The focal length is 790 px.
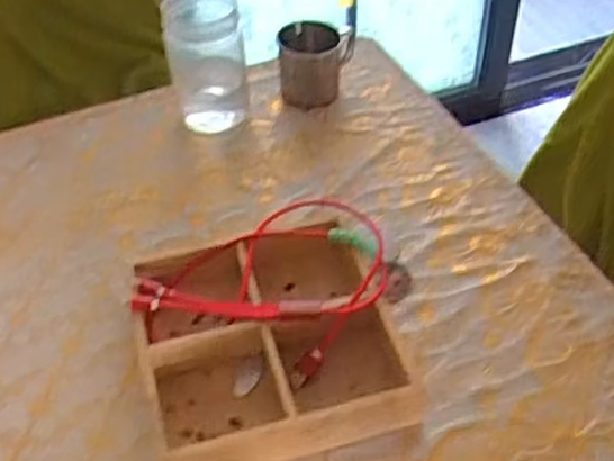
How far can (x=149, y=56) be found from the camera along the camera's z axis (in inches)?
55.38

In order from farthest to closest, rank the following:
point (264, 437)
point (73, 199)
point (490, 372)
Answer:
point (73, 199)
point (490, 372)
point (264, 437)

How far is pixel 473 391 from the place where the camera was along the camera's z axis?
63.5 cm

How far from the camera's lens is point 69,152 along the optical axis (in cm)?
85.8

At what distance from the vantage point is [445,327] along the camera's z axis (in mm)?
686

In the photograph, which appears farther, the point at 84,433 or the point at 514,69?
the point at 514,69

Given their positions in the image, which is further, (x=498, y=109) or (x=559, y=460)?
(x=498, y=109)

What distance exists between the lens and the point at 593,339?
669mm

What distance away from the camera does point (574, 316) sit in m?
0.687

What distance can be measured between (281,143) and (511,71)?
65.73 inches

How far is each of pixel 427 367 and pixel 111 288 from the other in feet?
0.964

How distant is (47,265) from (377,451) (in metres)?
0.356

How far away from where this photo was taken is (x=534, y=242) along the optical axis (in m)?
0.751

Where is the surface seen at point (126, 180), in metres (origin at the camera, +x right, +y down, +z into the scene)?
(-0.186, -0.051, 0.823)

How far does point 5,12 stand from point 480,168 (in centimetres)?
87.2

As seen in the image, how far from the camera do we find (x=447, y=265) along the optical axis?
73.5 centimetres

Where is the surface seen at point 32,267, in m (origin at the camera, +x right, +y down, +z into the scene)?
(-0.258, 0.034, 0.749)

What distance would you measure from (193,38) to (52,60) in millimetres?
669

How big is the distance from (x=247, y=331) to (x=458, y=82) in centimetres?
165.9

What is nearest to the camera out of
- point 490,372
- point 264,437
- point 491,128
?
point 264,437

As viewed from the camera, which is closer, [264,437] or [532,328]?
[264,437]

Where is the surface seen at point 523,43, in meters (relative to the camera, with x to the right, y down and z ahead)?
(0.655, -0.567, 2.392)

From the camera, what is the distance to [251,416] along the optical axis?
2.048 feet
